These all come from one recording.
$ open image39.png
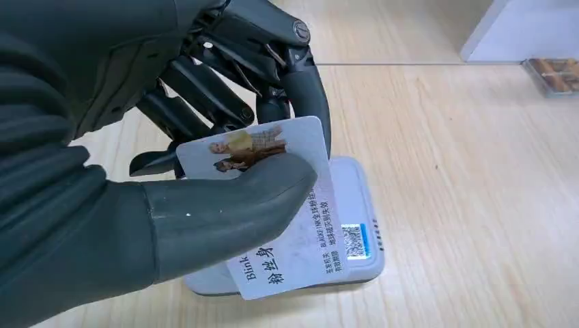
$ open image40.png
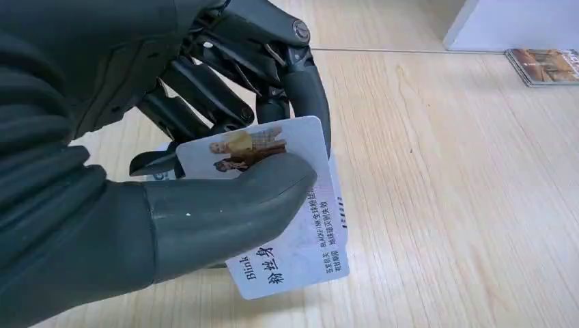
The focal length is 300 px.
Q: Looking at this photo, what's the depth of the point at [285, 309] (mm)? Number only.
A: 183
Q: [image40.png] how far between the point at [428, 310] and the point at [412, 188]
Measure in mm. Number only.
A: 90
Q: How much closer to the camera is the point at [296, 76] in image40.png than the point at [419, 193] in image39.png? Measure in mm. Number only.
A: 103
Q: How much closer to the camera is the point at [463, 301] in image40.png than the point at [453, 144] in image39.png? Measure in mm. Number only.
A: 81
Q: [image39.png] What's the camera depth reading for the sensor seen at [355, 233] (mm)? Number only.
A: 193
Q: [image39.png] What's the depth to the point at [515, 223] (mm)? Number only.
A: 242
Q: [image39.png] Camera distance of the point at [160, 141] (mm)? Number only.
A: 258
